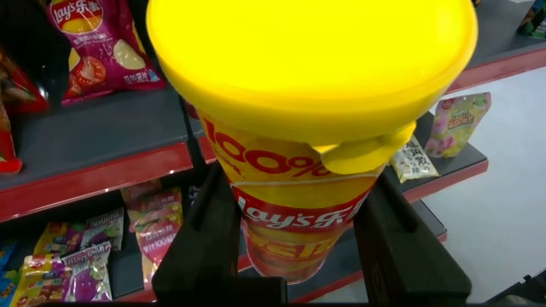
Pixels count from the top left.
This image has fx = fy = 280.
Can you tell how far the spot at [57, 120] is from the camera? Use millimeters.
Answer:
approx. 441 millimeters
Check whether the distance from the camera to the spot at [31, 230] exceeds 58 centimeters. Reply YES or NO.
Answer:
YES
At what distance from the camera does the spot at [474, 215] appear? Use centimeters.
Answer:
approx. 137.8 centimeters
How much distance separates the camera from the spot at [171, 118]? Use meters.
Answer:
approx. 0.423 meters
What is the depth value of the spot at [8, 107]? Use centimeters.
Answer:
approx. 44.9 centimeters
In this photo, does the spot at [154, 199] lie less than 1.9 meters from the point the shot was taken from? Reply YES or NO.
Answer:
YES
